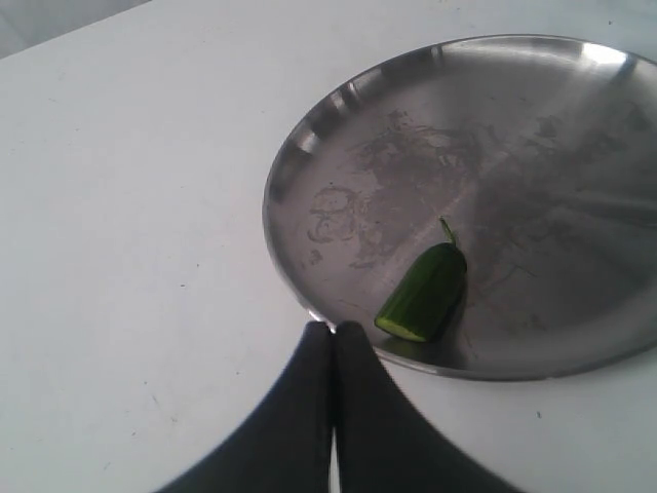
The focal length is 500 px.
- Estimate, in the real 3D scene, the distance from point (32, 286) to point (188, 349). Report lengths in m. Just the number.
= 0.135
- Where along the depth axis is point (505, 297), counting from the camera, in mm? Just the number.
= 232
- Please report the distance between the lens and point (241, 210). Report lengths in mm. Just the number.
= 327
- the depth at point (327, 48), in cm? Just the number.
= 44.1
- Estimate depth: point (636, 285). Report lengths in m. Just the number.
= 0.222
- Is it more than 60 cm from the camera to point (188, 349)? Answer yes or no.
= No.
